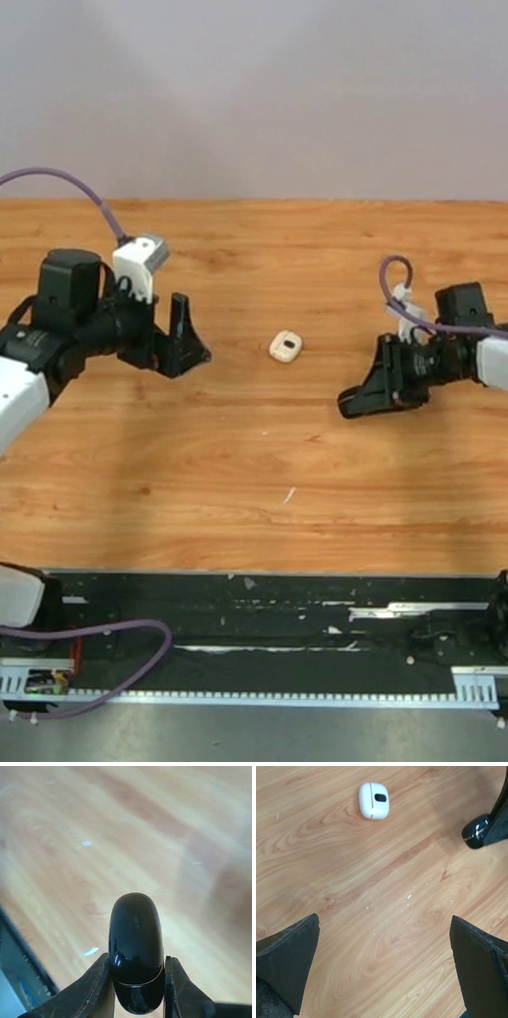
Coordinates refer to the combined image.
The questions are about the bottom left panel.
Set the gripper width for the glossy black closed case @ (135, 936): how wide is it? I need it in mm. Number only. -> 22
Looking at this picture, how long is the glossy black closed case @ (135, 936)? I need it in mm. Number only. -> 53
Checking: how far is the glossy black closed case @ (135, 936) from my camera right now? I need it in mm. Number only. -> 116
